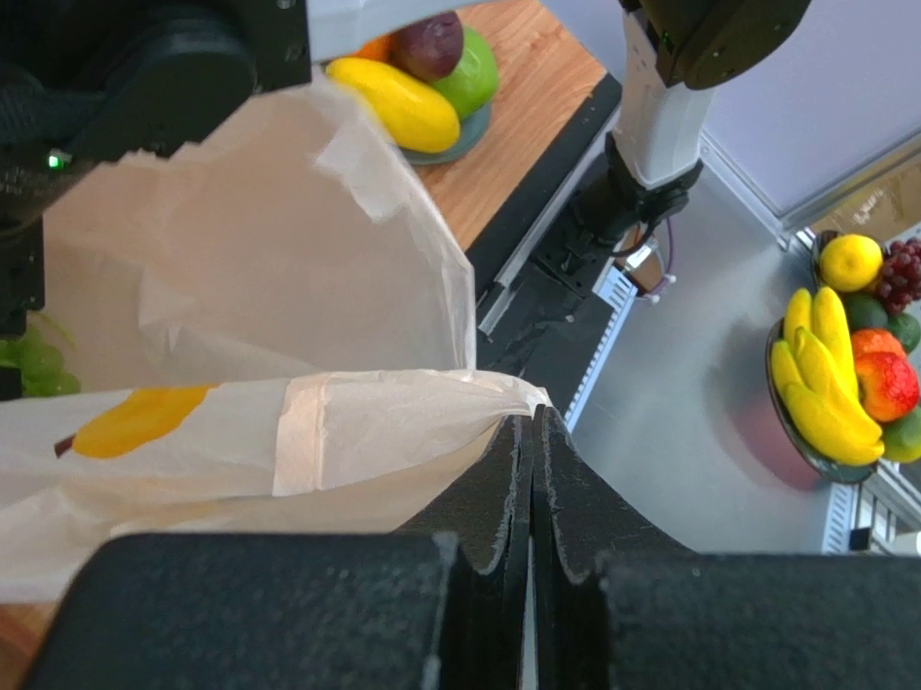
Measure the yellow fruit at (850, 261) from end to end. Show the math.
Actual span ≈ 7.7 cm
Edges: (850, 235), (850, 291)
Span in pixels = 291 - 235 = 56 px
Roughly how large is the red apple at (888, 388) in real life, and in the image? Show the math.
Actual span ≈ 7.7 cm
Edges: (882, 352), (895, 420)
Span in pixels = sqrt((895 - 882)^2 + (420 - 352)^2) = 69 px
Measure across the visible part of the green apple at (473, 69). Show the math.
Actual span ≈ 6.2 cm
Edges: (453, 106), (487, 45)
Span in pixels = sqrt((487 - 453)^2 + (106 - 45)^2) = 70 px
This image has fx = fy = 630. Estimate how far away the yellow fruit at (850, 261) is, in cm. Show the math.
Distance = focal length * actual span / span in pixels = 630 * 7.7 / 56 = 86.6 cm
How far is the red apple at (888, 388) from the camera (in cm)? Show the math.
Distance = focal length * actual span / span in pixels = 630 * 7.7 / 69 = 70.3 cm
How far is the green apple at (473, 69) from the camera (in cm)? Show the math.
Distance = focal length * actual span / span in pixels = 630 * 6.2 / 70 = 55.8 cm
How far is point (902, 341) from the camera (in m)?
0.832
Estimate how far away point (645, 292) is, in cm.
67.9
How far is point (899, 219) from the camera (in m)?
2.467
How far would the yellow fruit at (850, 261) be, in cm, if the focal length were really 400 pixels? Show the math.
Distance = focal length * actual span / span in pixels = 400 * 7.7 / 56 = 55.0 cm
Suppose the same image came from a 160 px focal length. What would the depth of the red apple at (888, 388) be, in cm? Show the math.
Distance = focal length * actual span / span in pixels = 160 * 7.7 / 69 = 17.9 cm
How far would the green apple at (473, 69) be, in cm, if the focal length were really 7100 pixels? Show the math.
Distance = focal length * actual span / span in pixels = 7100 * 6.2 / 70 = 628.9 cm
